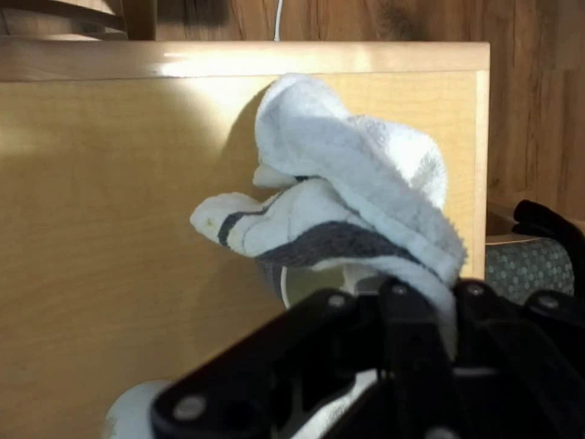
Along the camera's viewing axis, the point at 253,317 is 0.369 m out.
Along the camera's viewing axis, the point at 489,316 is 0.111 m out.
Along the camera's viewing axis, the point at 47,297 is 0.319 m out.
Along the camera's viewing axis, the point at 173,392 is 0.090 m out.
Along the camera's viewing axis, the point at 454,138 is 0.394 m out.
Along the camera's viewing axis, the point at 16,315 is 0.315 m out.
